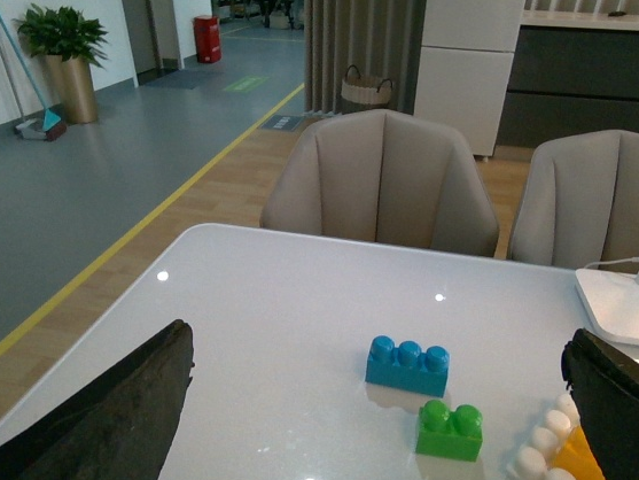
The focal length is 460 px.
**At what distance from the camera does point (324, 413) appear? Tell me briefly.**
Depth: 51 cm.

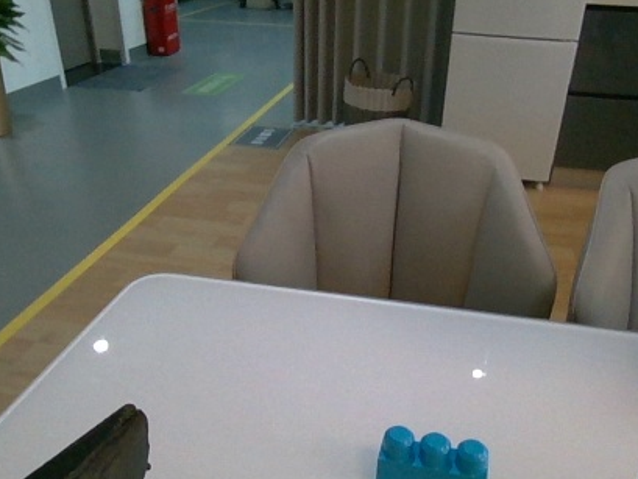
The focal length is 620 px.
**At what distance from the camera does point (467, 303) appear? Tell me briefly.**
Depth: 92 cm.

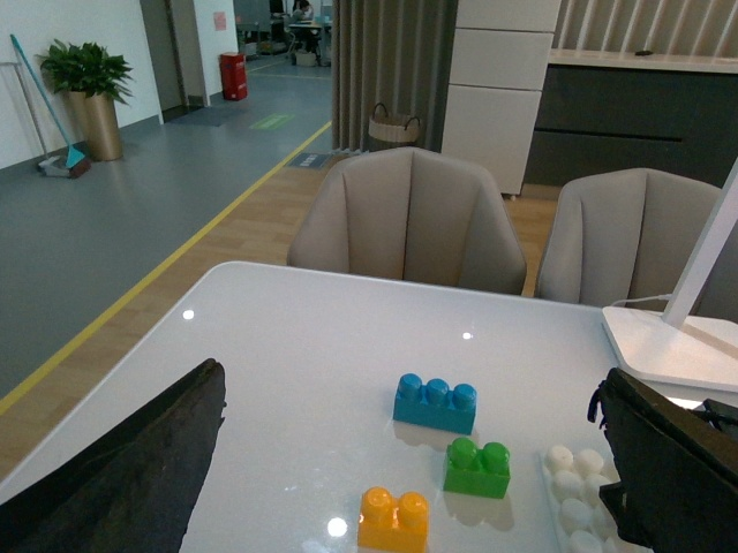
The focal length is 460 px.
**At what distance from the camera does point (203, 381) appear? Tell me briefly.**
Depth: 9 cm.

